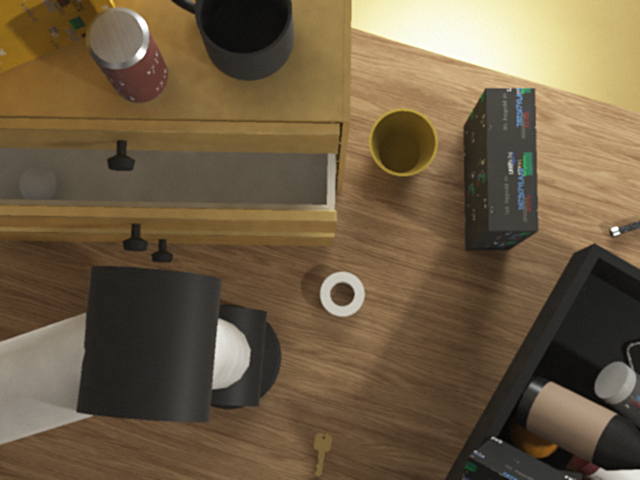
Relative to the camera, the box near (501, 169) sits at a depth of 1.34 metres.
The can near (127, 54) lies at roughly 0.99 metres from the camera.
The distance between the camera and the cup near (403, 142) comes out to 1.56 metres.
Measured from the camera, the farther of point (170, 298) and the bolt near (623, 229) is the bolt near (623, 229).
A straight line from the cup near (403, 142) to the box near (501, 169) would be 0.24 metres long.
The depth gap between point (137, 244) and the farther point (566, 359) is 0.27 metres.
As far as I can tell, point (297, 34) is 1.13 metres from the camera.
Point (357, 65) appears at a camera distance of 1.57 metres.
